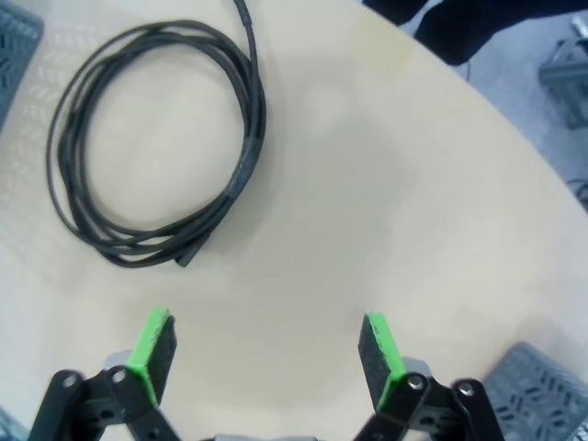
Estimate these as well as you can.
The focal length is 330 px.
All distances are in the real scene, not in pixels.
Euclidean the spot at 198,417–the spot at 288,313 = 14.5 cm
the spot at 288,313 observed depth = 24.8 cm
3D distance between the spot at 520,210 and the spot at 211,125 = 25.1 cm
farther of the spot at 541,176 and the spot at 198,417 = the spot at 198,417
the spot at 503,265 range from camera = 24.5 cm
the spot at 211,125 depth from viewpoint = 21.6 cm
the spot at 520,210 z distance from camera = 23.4 cm
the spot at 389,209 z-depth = 23.2 cm
